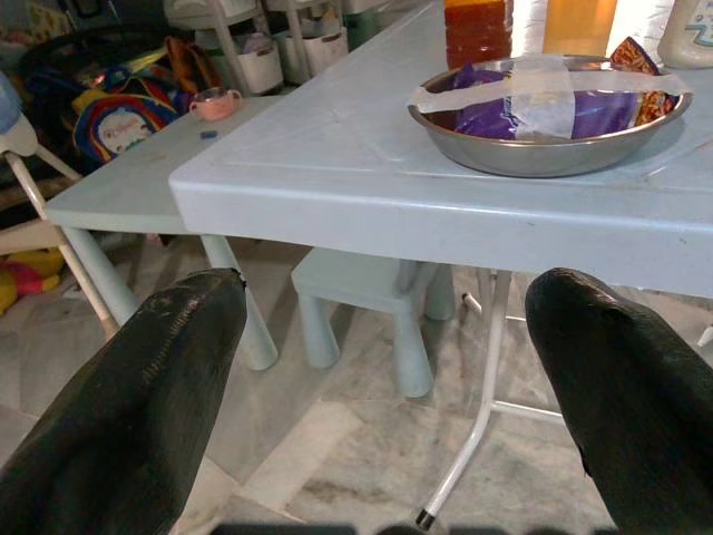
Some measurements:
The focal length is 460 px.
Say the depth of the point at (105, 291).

113.5 centimetres from the camera.

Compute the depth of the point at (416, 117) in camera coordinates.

I'd say 28.3 centimetres.

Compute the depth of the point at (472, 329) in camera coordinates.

I'd estimate 110.4 centimetres.

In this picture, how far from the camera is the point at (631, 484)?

Around 6.9 centimetres.

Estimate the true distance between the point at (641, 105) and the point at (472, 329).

The distance is about 88.7 centimetres.

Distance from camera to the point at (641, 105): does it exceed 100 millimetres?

Yes

